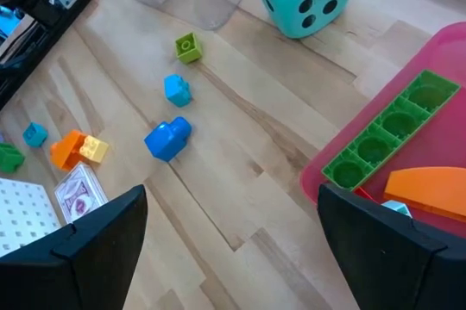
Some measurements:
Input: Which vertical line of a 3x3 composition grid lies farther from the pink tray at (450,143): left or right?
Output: left
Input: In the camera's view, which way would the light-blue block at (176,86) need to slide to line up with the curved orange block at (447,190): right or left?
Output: right
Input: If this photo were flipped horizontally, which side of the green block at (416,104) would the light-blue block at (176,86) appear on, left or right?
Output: right
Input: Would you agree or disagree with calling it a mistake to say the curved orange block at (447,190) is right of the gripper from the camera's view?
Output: disagree
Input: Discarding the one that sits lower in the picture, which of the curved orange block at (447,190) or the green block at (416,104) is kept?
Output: the green block
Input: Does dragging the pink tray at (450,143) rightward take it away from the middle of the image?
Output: yes
